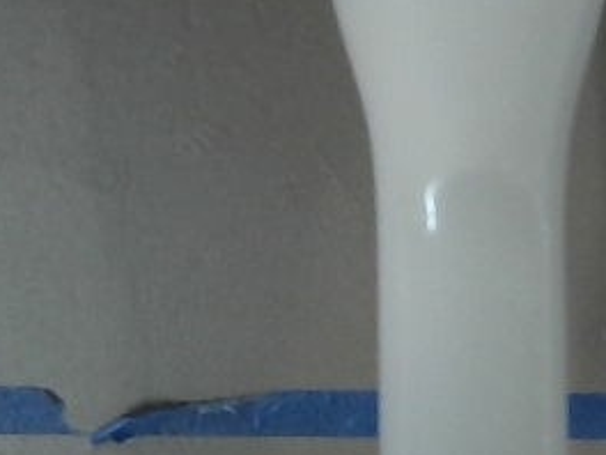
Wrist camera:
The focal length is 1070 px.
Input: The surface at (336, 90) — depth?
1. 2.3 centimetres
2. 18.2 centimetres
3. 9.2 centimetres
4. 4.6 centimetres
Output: 2
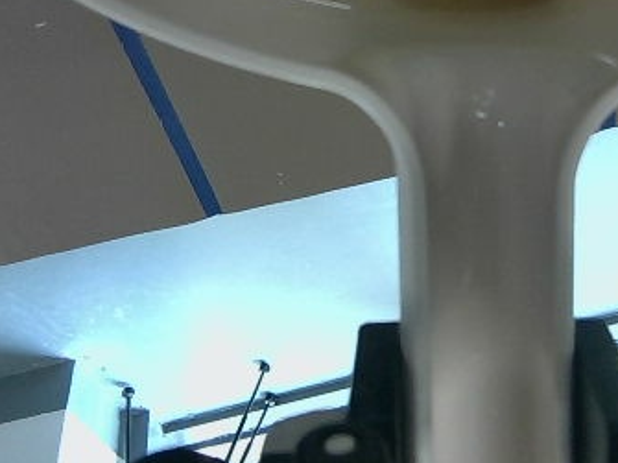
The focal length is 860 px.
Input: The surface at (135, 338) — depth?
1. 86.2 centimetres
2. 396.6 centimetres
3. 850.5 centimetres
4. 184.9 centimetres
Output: 4
